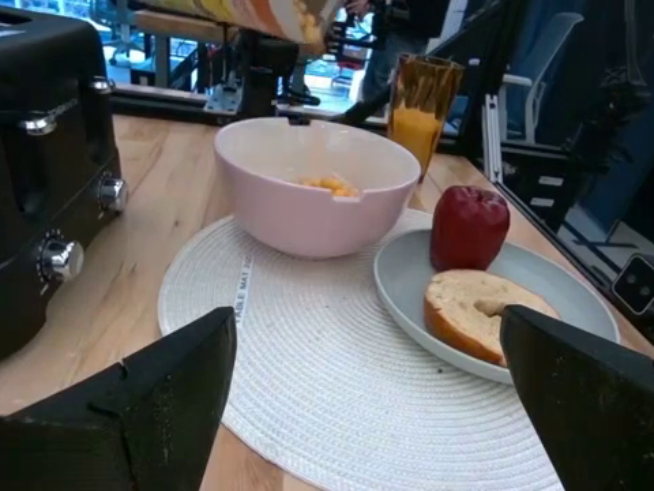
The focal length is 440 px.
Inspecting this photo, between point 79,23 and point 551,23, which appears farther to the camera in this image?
point 551,23

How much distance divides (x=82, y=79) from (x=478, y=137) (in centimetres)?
62.2

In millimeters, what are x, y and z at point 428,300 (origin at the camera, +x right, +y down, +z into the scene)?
(77, 42, 334)

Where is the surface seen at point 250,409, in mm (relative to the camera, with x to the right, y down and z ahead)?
(-45, 97, 259)

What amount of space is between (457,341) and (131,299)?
0.24m

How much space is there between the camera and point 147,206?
17.82 inches

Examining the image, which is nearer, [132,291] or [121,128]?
[132,291]

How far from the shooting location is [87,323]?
0.983ft

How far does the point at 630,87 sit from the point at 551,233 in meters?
0.38

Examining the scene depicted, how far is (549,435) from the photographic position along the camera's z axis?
0.09 m

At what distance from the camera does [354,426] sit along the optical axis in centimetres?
26.0

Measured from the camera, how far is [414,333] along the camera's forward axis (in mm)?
317

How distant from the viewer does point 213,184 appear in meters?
0.52

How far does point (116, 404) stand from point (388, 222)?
0.33m

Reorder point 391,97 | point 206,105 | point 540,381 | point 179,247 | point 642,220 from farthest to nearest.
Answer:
point 642,220, point 206,105, point 391,97, point 179,247, point 540,381

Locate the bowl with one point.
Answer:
(315, 184)

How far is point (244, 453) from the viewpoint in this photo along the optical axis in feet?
0.77

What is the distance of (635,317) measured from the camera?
403mm
